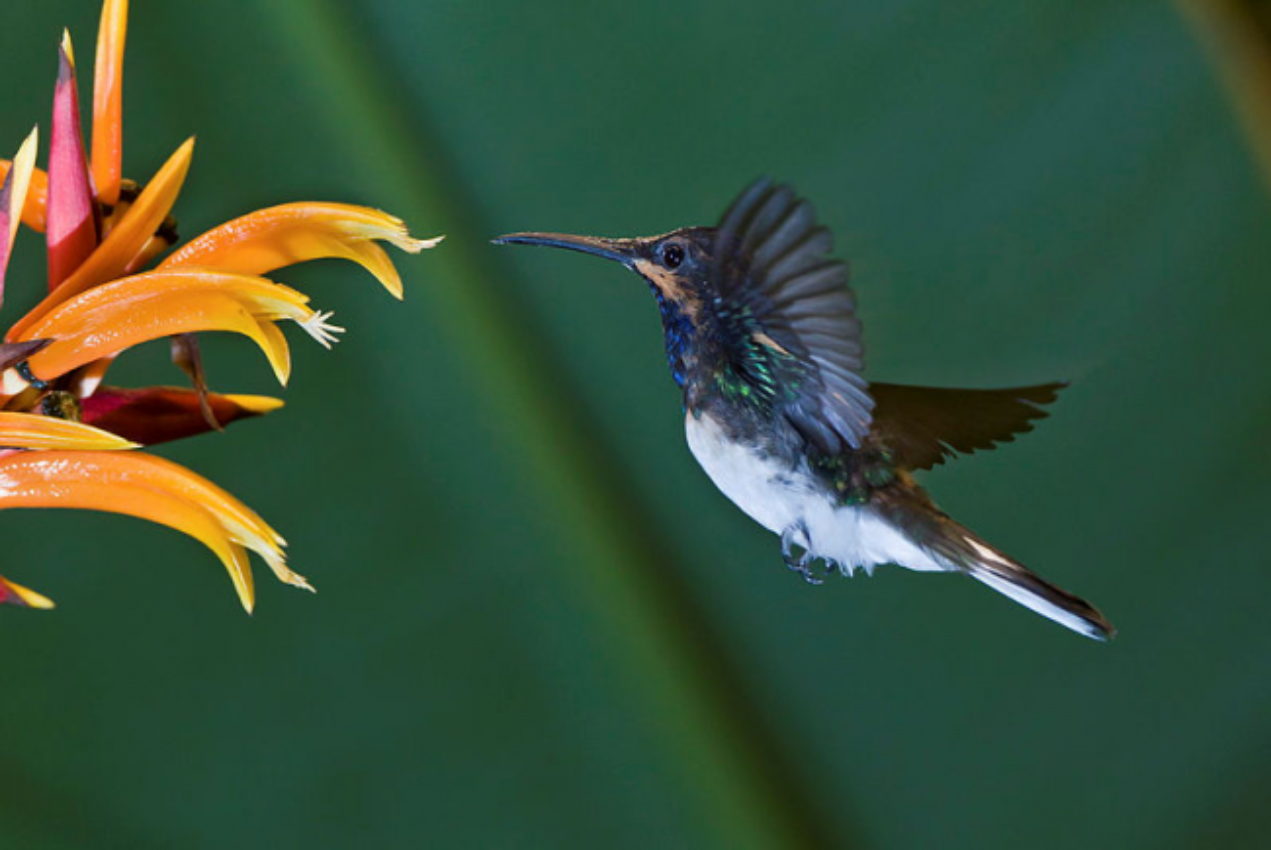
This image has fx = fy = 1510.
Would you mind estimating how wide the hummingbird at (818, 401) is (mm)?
Approx. 30 millimeters
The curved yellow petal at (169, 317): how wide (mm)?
Approx. 9 millimeters
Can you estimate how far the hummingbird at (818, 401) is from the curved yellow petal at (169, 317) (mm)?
Approx. 99 millimeters
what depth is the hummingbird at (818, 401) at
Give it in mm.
Approx. 236 millimeters
